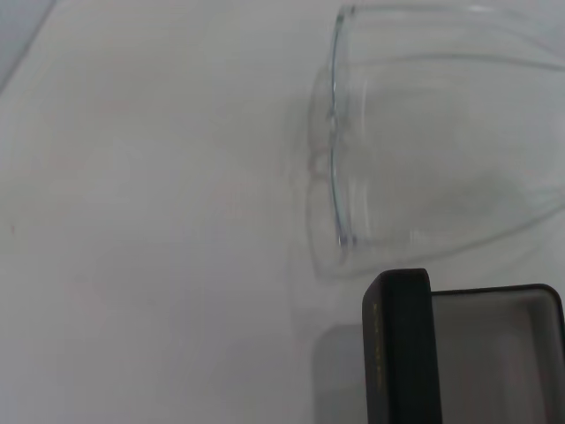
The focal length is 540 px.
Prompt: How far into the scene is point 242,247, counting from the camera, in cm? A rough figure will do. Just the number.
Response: 32

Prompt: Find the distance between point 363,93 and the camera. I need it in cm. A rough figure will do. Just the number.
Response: 34

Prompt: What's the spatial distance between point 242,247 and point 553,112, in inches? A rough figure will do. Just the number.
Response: 8

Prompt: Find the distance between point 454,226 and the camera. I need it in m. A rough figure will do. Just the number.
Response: 0.30

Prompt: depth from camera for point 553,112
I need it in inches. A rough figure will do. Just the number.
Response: 12

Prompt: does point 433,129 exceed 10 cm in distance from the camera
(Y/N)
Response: Y

